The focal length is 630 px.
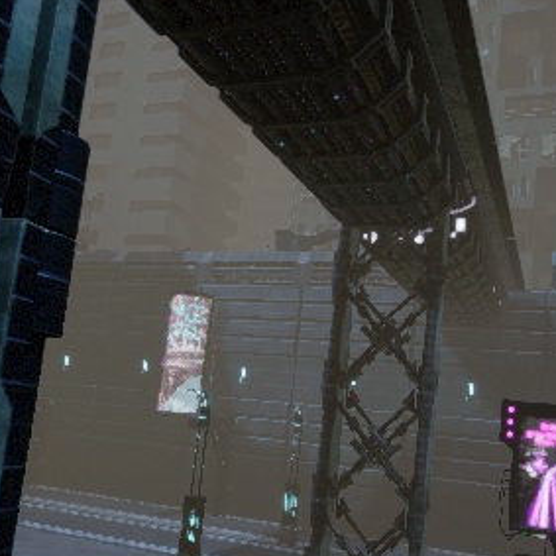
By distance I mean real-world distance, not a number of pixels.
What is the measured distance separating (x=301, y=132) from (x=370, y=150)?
1.34m

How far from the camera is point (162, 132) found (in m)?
57.7

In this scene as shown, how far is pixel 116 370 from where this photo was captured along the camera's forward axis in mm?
36233

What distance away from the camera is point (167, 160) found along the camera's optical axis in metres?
56.7

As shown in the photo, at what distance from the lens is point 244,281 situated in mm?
34406

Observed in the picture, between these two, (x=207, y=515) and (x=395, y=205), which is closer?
(x=395, y=205)

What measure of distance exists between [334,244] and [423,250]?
31706 millimetres

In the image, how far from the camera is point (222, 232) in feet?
214

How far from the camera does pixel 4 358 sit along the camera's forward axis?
3.79 m

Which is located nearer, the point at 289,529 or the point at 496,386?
the point at 289,529

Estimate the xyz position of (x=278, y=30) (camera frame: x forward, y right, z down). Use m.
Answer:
(8.91, 0.05, -3.28)

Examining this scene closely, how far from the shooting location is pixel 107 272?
38.4m

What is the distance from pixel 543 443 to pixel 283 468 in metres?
17.9

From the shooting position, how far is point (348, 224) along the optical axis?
57.5 ft

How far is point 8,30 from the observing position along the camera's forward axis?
391 cm

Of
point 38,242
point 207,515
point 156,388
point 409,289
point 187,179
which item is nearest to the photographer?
point 38,242

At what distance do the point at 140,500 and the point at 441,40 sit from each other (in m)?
29.4

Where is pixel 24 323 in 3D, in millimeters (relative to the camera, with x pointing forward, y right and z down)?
(3936, -1510, 296)

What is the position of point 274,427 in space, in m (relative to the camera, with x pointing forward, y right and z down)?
(31.19, -0.11, 7.63)

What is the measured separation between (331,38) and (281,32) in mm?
687

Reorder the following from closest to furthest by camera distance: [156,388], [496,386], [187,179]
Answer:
[496,386] → [156,388] → [187,179]

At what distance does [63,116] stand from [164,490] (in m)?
31.7

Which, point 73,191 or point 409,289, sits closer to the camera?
point 73,191
